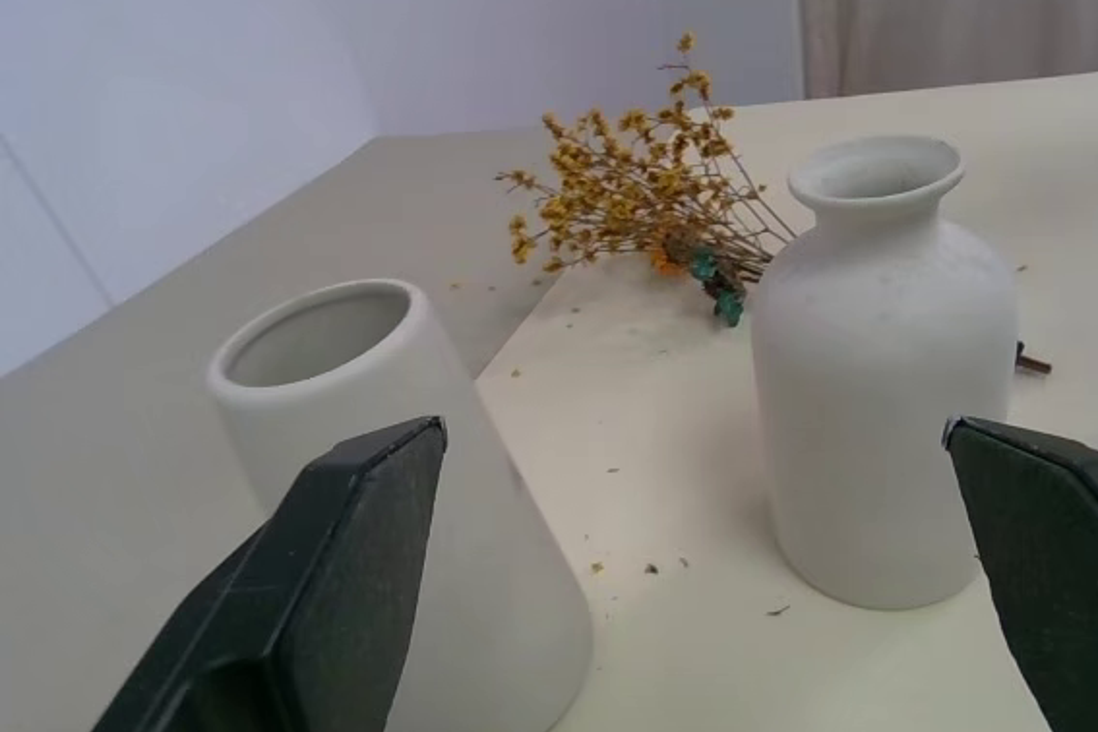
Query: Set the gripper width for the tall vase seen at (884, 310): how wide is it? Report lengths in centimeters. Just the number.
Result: 7.3
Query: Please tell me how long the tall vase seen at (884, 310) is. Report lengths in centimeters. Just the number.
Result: 14.9
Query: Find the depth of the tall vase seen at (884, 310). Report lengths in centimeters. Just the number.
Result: 20.2
